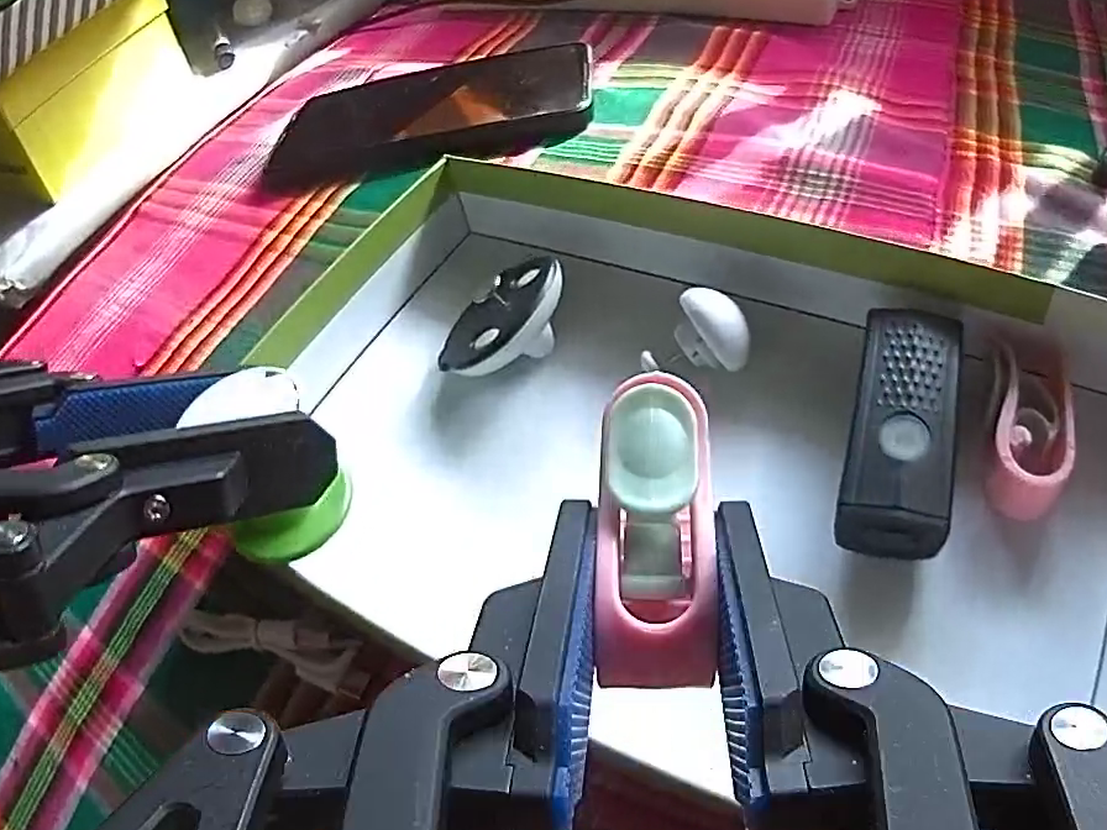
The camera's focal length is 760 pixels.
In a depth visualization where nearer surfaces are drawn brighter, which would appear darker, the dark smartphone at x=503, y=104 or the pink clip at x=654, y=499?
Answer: the dark smartphone
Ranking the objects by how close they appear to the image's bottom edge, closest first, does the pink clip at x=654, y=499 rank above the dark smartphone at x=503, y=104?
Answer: yes
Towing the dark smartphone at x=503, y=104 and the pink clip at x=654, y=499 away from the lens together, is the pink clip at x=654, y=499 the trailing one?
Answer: yes
